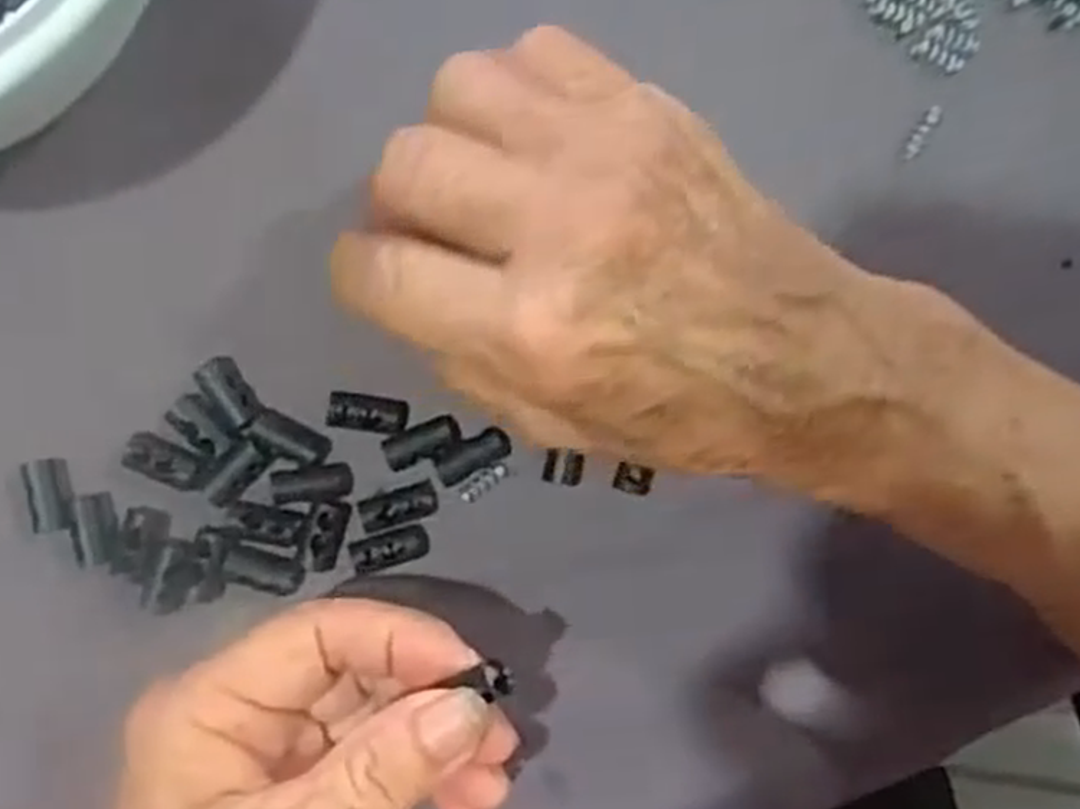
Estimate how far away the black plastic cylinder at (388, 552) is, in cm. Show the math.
Edges: (351, 560), (429, 536)
Real size ≈ 2.1 cm
Apparent size = sqrt((429 - 351)^2 + (560 - 536)^2) = 82 px
Focal length ≈ 1130 px
Distance = focal length * real size / apparent size = 1130 * 2.1 / 82 = 28.9 cm
